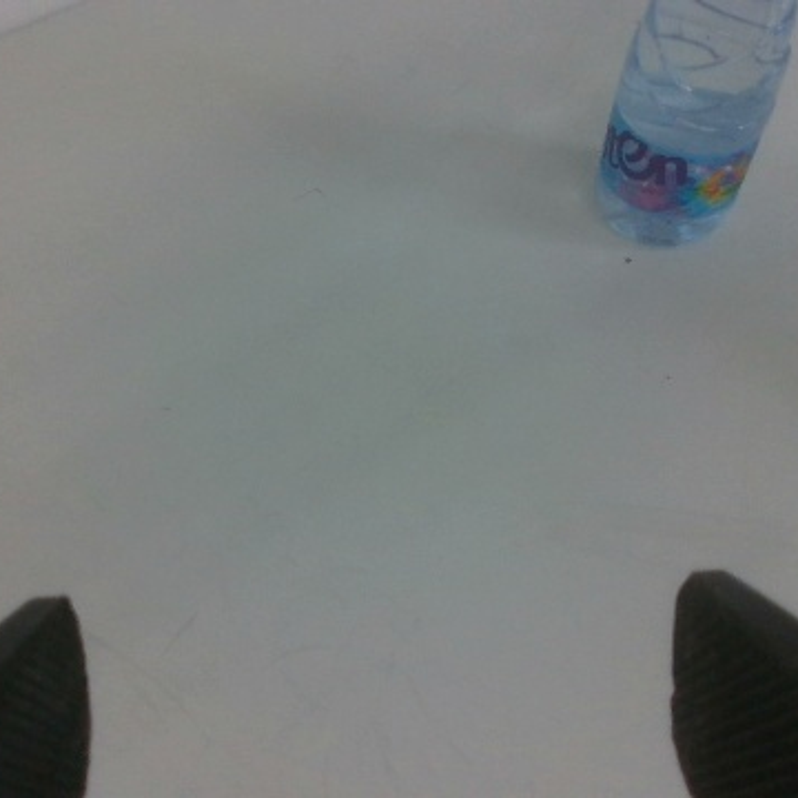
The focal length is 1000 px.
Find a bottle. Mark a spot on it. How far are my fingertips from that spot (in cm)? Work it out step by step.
Where the fingertips would meet: at (390, 659), depth ~ 11.9 cm
Bottle: at (694, 120), depth ~ 40.9 cm
Forward = object depth - fingertip depth = 40.9 - 11.9 = 29.0 cm
Right of the fingertips ~ 13.3 cm
Down from the fingertips ~ -14.4 cm
Straight-line distance = sqrt(forward**2 + right**2 + down**2) = sqrt(29.0**2 + 13.3**2 + (-14.4)**2) = 35.0 cm
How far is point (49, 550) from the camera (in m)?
0.388
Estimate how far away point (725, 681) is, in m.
0.104
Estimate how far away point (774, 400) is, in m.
0.418
